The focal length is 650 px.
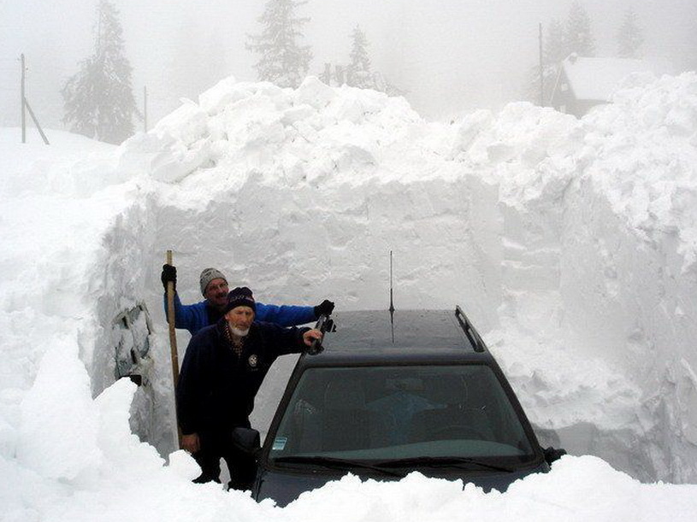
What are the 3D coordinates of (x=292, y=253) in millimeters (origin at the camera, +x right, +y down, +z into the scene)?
(-682, -94, 7871)

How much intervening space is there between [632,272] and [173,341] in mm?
4304

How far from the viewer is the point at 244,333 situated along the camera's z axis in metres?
4.47

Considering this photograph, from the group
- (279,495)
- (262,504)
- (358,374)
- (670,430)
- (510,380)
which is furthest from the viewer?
(510,380)

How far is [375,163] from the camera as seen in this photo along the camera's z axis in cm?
826

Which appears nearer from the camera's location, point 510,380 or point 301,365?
point 301,365

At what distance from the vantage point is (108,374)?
16.3 ft

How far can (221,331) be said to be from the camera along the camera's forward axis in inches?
178

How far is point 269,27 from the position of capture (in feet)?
103

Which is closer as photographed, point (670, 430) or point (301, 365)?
point (301, 365)

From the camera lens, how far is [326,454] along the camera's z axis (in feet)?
10.6

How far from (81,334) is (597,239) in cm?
525

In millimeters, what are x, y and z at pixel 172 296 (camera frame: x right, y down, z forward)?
(-1513, 301, 5500)

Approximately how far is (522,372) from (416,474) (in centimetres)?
499

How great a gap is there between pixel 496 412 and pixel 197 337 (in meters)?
2.17

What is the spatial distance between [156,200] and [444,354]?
5.15 m

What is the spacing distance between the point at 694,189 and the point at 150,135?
618 cm

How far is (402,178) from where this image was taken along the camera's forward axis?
317 inches

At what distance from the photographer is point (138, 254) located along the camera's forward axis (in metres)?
6.60

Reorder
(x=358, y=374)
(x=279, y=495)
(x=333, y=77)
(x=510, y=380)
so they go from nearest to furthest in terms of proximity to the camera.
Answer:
1. (x=279, y=495)
2. (x=358, y=374)
3. (x=510, y=380)
4. (x=333, y=77)

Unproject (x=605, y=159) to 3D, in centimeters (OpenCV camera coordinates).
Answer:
(281, -111, 712)

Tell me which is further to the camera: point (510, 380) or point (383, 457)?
point (510, 380)

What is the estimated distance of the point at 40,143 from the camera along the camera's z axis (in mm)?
22783
